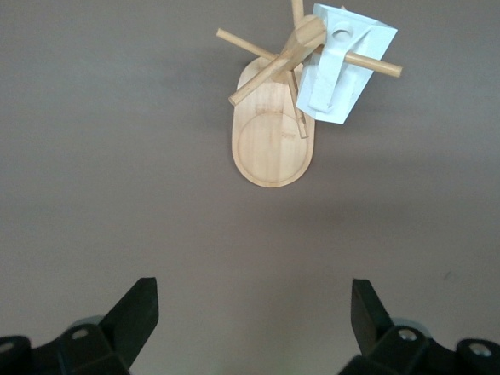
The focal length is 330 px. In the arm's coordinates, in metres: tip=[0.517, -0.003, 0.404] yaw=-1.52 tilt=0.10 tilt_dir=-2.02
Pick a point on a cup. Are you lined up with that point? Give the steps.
Cup: pixel (346, 66)
Spot straight below the gripper: (247, 178)
Error right in the picture: about 0.093 m
Error up in the picture: about 0.140 m
Picture right, in the arm's axes = (cos(yaw), sin(yaw)) = (cos(-1.52), sin(-1.52)) = (0.051, -0.999)
Picture up, in the arm's axes = (-sin(yaw), cos(yaw)) = (0.999, 0.051)
Move = error right * picture right + error up * picture up = 0.093 * (0.051, -0.999) + 0.140 * (0.999, 0.051) = (0.145, -0.086) m
Target = tip + move = (0.517, -0.003) + (0.145, -0.086) = (0.662, -0.089) m
Distance to move = sqrt(0.145^2 + (-0.086)^2) = 0.169 m
Lined up (within 0.02 m)? 0.169 >= 0.02, so no
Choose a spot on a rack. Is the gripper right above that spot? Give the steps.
Rack: pixel (272, 136)
Spot straight below the gripper: (247, 178)
Error right in the picture: about 0.044 m
Error up in the picture: about 0.071 m
Picture right, in the arm's axes = (cos(yaw), sin(yaw)) = (cos(-1.52), sin(-1.52)) = (0.051, -0.999)
Picture up, in the arm's axes = (-sin(yaw), cos(yaw)) = (0.999, 0.051)
Move = error right * picture right + error up * picture up = 0.044 * (0.051, -0.999) + 0.071 * (0.999, 0.051) = (0.073, -0.040) m
Target = tip + move = (0.517, -0.003) + (0.073, -0.040) = (0.590, -0.043) m
Distance to move = sqrt(0.073^2 + (-0.040)^2) = 0.083 m
Lined up (within 0.02 m)? 0.083 >= 0.02, so no
